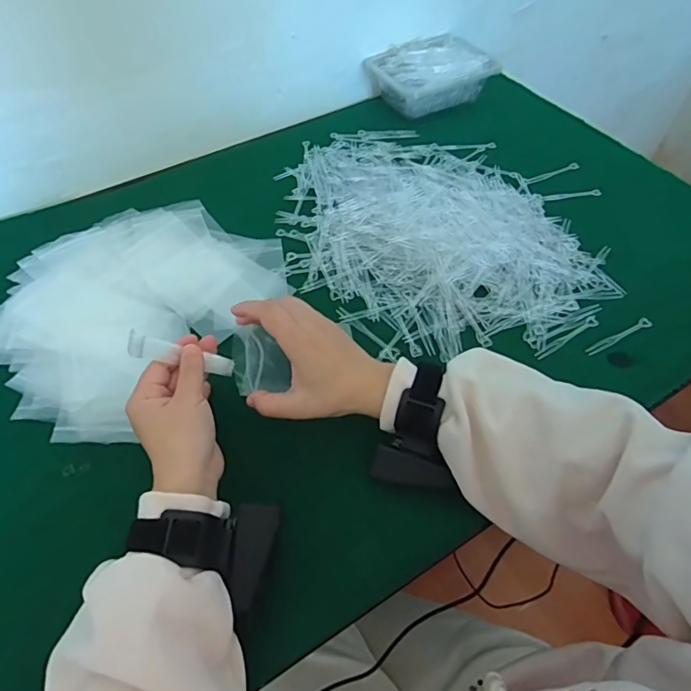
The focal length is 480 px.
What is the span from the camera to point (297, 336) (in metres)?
0.391

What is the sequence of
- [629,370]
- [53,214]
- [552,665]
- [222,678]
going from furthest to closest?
[53,214] > [629,370] > [552,665] > [222,678]

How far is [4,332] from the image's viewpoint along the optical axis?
0.472 meters

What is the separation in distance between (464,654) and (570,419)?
0.968 ft

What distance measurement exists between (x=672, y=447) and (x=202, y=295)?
0.453 meters

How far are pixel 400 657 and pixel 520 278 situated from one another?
425 millimetres

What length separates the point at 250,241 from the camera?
0.578m

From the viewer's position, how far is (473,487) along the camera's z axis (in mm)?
379

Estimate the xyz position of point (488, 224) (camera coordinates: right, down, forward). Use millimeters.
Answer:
(165, -139, 555)

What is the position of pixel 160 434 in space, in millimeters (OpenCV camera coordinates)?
(-140, 67, 364)

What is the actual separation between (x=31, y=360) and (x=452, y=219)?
0.465m

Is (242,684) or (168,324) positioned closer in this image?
(242,684)

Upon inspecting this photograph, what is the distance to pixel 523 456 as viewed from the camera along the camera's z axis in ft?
1.199

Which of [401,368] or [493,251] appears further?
[493,251]

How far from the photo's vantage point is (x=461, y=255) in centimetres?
53.2

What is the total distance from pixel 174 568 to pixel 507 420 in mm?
255

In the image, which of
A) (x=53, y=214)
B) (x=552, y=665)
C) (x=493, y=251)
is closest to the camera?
(x=552, y=665)

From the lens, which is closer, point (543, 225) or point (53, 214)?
point (543, 225)

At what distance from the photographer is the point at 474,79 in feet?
2.311

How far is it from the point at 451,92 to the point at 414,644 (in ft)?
2.347

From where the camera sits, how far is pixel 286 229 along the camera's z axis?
0.595 metres

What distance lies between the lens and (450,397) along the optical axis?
0.374 metres

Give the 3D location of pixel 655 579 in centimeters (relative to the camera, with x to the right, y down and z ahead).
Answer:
(18.7, 14.1, 29.0)
